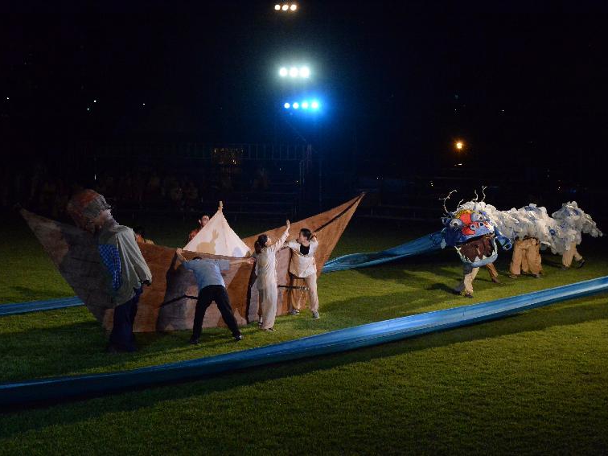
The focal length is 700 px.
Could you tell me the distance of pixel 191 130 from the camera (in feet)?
114

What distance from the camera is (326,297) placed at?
12285 millimetres

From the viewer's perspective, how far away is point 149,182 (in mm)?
27167

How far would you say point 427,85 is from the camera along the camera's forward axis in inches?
1388

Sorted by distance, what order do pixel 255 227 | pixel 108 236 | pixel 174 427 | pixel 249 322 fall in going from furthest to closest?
pixel 255 227, pixel 249 322, pixel 108 236, pixel 174 427

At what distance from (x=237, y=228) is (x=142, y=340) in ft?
45.5

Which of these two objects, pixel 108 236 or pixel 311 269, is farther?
pixel 311 269

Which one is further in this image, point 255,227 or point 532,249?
point 255,227

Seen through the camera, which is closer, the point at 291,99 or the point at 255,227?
the point at 255,227

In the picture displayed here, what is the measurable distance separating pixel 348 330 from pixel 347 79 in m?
28.1

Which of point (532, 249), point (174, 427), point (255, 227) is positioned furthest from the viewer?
point (255, 227)

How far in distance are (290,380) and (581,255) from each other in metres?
12.7

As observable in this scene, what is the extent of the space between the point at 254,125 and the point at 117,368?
27.6m

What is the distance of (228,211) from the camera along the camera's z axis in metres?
26.4

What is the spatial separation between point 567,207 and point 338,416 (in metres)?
10.3

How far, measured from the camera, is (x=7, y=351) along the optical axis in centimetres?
869

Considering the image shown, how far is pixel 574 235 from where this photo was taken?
15.0m

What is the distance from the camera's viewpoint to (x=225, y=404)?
6867 millimetres

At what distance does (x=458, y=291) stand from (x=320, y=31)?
24490mm

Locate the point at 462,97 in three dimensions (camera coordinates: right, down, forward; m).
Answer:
(7.56, -6.24, 33.49)

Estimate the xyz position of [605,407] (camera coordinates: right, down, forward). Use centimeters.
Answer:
(293, 174, 678)

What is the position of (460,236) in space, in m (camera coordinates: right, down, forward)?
(2.70, 0.14, 12.09)

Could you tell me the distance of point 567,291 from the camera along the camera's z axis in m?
11.1
